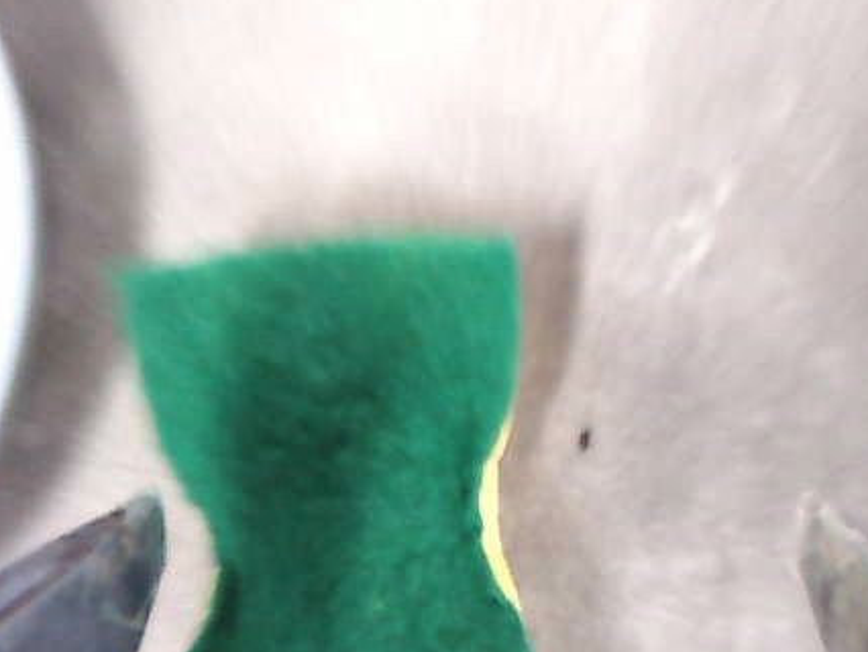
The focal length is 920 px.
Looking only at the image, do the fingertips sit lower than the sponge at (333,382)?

yes

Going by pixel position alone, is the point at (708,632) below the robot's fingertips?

yes

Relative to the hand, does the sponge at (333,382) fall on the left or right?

left

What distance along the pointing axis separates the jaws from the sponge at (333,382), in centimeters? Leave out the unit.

1.9

